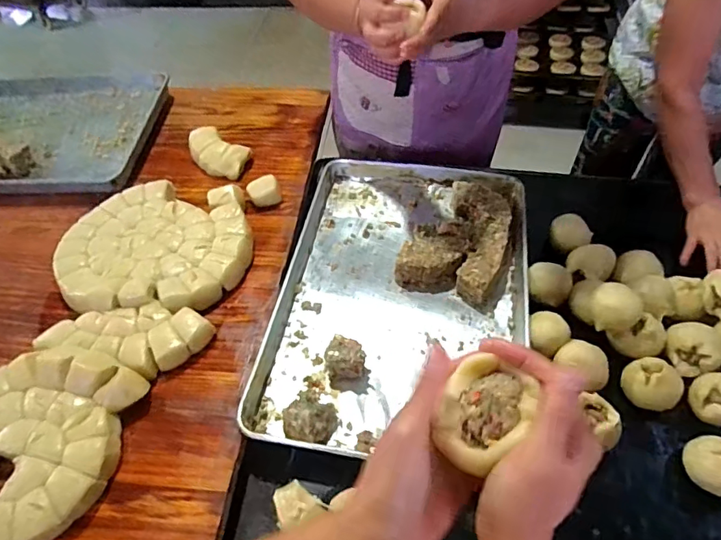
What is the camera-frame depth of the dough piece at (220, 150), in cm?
107.6
